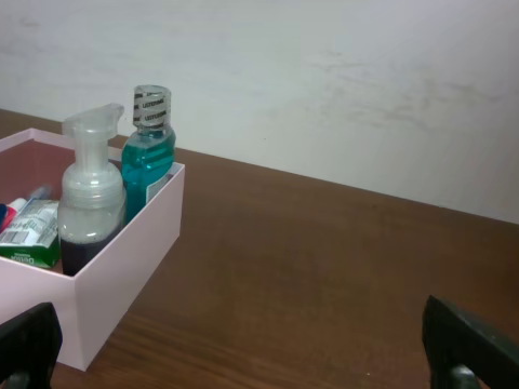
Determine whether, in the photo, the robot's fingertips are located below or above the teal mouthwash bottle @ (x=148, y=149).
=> below
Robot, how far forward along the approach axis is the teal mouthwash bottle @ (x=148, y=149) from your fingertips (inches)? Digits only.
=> 8.5
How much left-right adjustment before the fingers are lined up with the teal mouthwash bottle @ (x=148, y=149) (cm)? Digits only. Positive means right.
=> -6.9
